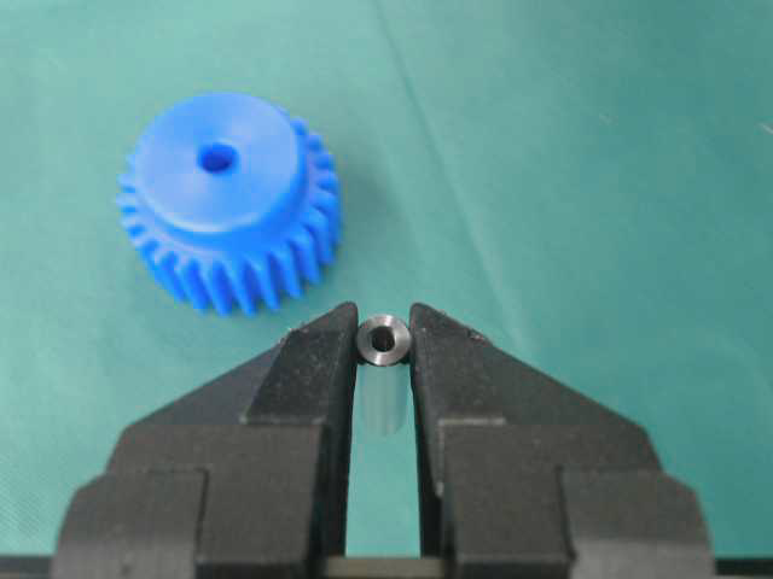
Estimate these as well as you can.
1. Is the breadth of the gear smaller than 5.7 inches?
yes
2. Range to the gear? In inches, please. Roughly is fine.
10 inches
